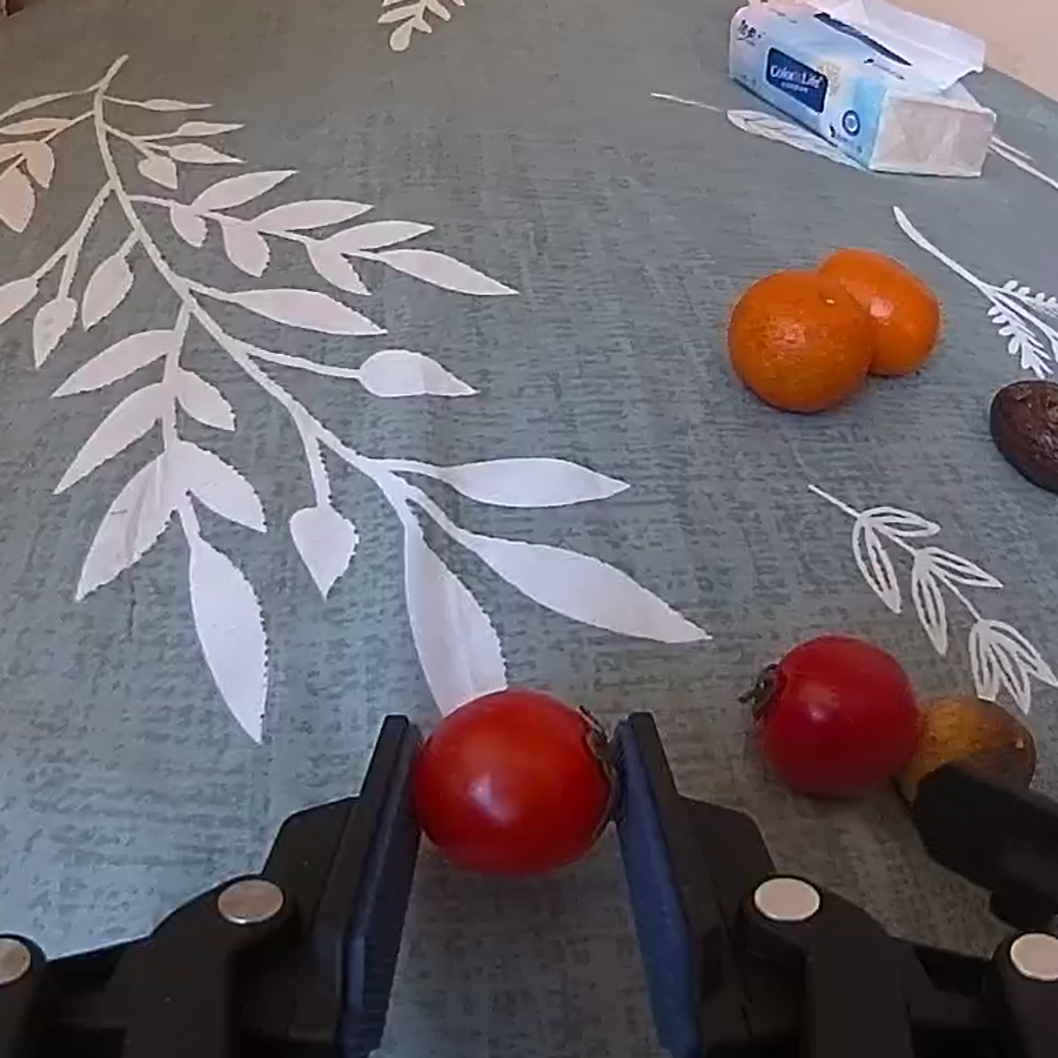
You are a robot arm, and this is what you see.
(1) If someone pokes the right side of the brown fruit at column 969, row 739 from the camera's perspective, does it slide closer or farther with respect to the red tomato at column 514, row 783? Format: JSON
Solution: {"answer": "closer"}
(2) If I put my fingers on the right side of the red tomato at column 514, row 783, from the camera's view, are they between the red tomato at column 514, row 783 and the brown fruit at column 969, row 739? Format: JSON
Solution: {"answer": "yes"}
